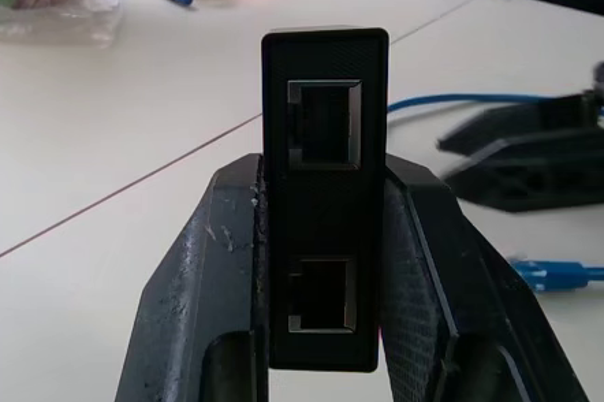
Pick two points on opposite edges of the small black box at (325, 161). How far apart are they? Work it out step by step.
Physical size: about 5.4 cm
Opposite edges: (325, 30), (325, 371)
Apparent size = 371 - 30 = 341 px
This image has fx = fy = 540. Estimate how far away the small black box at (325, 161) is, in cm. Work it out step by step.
Depth = focal length * physical size / apparent size = 540 * 5.4 / 341 = 8.6 cm
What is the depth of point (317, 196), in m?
0.084
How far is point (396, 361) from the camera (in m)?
0.073
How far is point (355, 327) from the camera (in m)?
0.086
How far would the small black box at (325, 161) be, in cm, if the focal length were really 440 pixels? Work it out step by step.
Depth = focal length * physical size / apparent size = 440 * 5.4 / 341 = 7.0 cm
